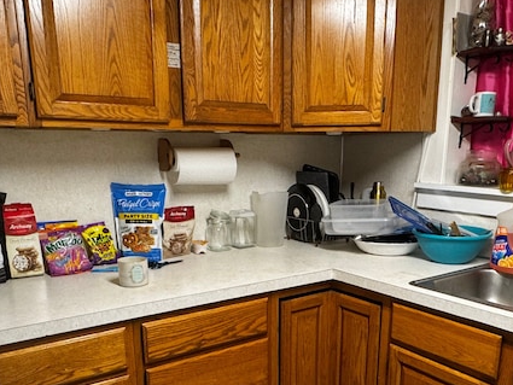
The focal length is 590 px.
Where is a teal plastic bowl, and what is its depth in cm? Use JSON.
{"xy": [455, 244], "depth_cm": 201.5}
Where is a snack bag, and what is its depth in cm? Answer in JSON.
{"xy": [138, 219], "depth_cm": 207.1}
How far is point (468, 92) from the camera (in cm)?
224.1
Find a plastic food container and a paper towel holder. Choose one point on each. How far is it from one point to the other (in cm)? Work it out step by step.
Plastic food container: at (361, 217), depth ≈ 228.1 cm
Paper towel holder: at (173, 158), depth ≈ 216.7 cm
Difference in the image plane ≈ 73.1 cm
Depth difference = 228.1 − 216.7 = 11.4 cm
Straight-line distance = √(difference in the image plane² + depth difference²) = √(73.1² + 11.4²) = 74.0 cm
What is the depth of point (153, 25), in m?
1.830
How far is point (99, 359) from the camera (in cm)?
162.5
